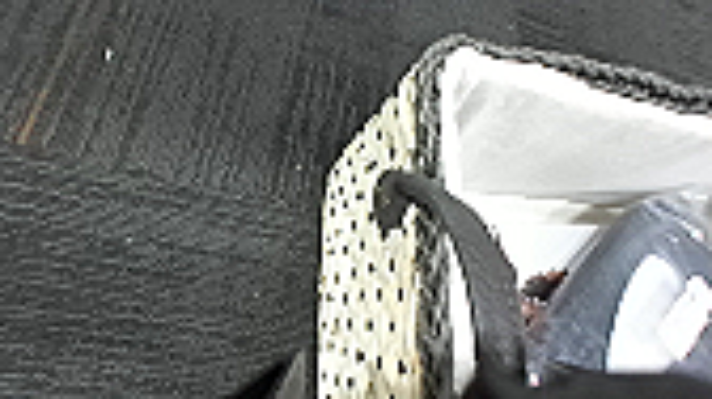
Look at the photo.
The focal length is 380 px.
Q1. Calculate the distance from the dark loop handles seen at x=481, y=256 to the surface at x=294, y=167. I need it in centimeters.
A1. 23.9 cm

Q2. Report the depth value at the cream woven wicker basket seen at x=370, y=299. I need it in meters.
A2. 0.211 m

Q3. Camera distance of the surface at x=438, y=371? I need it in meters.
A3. 0.146 m

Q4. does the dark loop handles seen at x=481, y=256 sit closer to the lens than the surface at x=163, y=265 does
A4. yes

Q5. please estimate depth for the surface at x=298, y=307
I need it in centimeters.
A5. 29.6 cm

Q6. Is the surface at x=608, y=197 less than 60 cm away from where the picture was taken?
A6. yes

